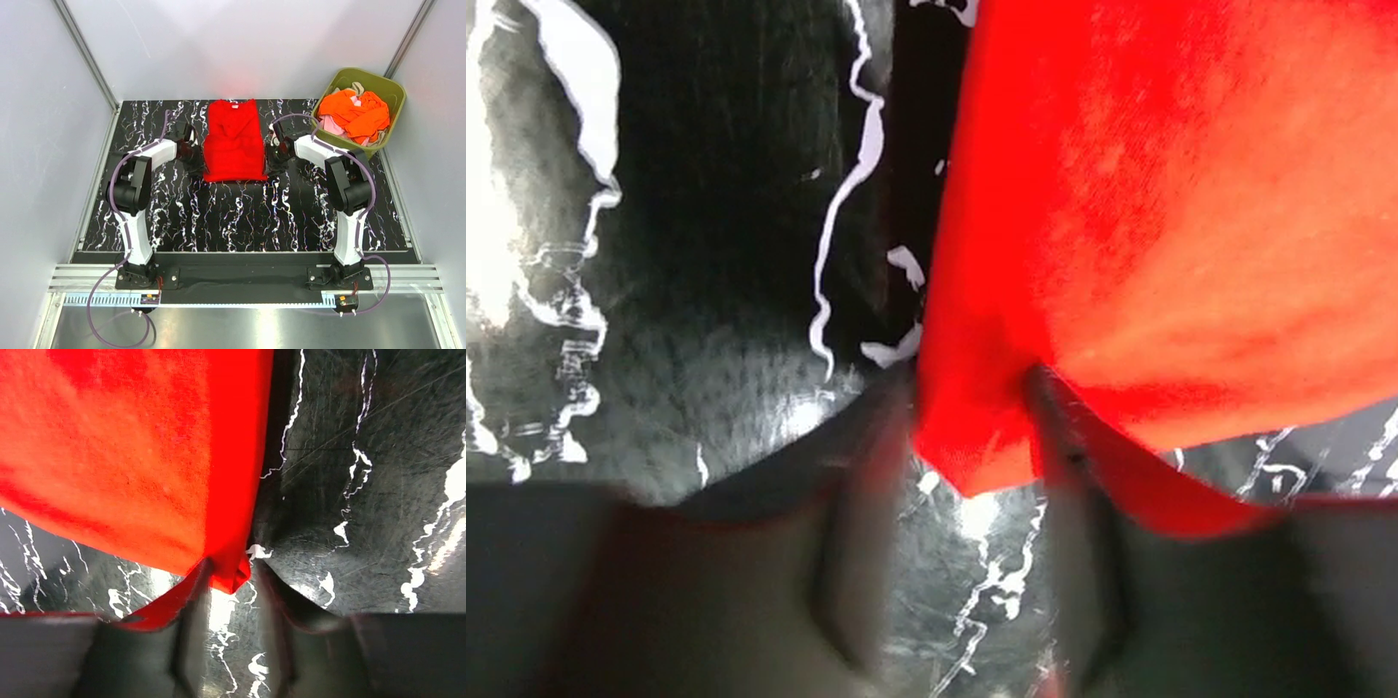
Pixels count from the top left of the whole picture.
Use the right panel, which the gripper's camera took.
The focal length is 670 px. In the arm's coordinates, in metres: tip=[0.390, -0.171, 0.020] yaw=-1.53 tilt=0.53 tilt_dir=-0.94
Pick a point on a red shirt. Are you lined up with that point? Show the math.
Red shirt: pixel (1232, 133)
Where the gripper would land: (969, 379)
Offset right in the image ≈ 0.058 m
Offset up in the image ≈ 0.050 m
Image right, in the arm's axes = (cos(yaw), sin(yaw)) = (cos(-1.53), sin(-1.53)) = (0.041, -0.999)
Image up, in the arm's axes = (-sin(yaw), cos(yaw)) = (0.999, 0.041)
Move = offset right · image right + offset up · image up = 0.058 · (0.041, -0.999) + 0.050 · (0.999, 0.041) = (0.052, -0.056) m
New position = tip + move = (0.390, -0.171) + (0.052, -0.056) = (0.442, -0.227) m
Length of the move = √(0.052² + (-0.056)²) = 0.076 m
Lined up (within 0.02 m)? 0.076 ≥ 0.02, so no
